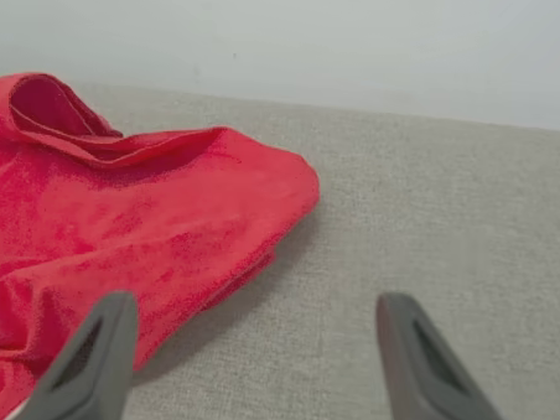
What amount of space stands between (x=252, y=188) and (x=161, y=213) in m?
0.05

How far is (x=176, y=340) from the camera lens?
0.24m

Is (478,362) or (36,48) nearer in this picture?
(478,362)

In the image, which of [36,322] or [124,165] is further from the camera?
[124,165]

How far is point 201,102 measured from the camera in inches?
16.89

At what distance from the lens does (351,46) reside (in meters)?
0.58

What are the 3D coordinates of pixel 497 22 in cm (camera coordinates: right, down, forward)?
(18.8, -16.2, 55.2)

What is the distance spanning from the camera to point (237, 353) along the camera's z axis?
23.5 cm

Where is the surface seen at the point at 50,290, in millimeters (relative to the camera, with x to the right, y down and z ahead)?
(-82, 28, 209)

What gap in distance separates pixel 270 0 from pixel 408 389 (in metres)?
0.52

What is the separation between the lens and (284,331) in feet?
0.81

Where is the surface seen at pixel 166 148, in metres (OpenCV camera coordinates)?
(-0.059, -0.032, 0.313)

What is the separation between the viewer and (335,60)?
588 mm

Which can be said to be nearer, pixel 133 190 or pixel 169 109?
pixel 133 190

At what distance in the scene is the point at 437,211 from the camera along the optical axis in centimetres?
32.7

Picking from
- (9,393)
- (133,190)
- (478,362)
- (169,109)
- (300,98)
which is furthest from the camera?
(300,98)

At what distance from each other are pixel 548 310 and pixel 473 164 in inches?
5.11

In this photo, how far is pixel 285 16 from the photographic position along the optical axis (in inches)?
22.50

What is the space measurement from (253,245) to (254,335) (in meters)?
0.04

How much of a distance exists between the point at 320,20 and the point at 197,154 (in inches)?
11.54

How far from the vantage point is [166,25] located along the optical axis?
1.930 feet

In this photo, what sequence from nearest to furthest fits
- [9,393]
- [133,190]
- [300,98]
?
[9,393] < [133,190] < [300,98]

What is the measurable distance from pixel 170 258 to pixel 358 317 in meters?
0.08
